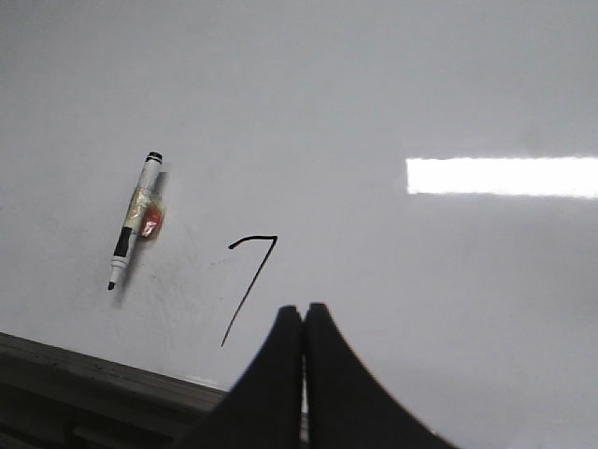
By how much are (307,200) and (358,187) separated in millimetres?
45

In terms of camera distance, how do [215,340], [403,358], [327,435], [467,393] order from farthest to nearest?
1. [215,340]
2. [403,358]
3. [467,393]
4. [327,435]

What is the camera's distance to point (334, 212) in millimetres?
383

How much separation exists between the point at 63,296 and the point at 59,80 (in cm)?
29.8

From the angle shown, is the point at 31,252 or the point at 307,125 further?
the point at 31,252

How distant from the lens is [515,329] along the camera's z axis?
301 millimetres

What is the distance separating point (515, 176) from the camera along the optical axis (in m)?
0.34

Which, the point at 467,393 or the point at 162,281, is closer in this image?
the point at 467,393

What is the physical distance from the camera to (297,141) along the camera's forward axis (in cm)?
42.5

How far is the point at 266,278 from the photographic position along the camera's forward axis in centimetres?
38.0

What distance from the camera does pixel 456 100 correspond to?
38.5cm

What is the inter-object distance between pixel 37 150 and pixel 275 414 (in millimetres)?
583

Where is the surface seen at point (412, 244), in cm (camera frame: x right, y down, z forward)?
(8.4, 2.3, 34.9)

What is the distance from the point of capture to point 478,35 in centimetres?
40.2

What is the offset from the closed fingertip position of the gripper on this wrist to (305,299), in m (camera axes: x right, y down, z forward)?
(0.001, 0.035, 0.244)

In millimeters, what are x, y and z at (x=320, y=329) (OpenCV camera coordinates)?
(4, 24, 97)

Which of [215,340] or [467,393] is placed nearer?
[467,393]

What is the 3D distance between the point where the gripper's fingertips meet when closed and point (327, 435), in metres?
0.06

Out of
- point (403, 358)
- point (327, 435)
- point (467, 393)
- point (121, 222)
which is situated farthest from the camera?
point (121, 222)

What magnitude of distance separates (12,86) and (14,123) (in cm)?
7.0

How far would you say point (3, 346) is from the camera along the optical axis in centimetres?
44.7

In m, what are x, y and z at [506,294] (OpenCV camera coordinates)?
(0.138, 0.054, 0.312)

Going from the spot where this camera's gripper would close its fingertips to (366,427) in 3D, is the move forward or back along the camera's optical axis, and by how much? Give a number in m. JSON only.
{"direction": "back", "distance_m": 0.053}

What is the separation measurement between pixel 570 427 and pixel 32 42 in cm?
75.4

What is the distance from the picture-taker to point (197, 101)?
1.613 ft

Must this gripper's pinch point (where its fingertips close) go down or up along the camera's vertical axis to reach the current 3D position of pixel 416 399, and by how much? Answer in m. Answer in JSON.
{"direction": "down", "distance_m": 0.091}

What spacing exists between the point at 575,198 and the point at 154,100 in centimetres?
42.2
